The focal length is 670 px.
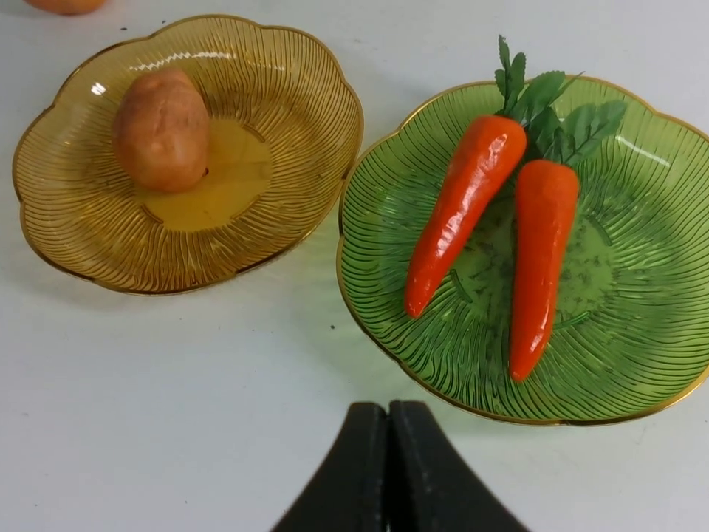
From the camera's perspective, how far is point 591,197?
0.47 meters

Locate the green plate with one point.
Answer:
(676, 221)

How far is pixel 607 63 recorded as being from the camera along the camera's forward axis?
0.54 metres

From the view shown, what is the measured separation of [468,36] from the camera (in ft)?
1.90

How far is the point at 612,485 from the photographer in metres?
0.37

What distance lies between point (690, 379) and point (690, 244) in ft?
0.35

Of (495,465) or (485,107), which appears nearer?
(495,465)

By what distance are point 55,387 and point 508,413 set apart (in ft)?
0.95

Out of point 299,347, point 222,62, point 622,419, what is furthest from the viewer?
point 222,62

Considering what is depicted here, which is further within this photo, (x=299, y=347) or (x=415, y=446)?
(x=299, y=347)

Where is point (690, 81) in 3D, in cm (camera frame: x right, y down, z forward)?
(26.2, -14.4, 52.5)

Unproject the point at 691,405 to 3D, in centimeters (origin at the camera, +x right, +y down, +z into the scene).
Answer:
(19.8, 8.2, 39.2)

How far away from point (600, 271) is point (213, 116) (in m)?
0.32

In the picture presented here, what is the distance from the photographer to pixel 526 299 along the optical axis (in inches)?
16.08

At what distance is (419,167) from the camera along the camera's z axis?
486mm

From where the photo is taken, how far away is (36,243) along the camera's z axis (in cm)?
46.6

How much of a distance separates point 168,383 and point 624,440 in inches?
11.11

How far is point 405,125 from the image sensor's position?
0.47m
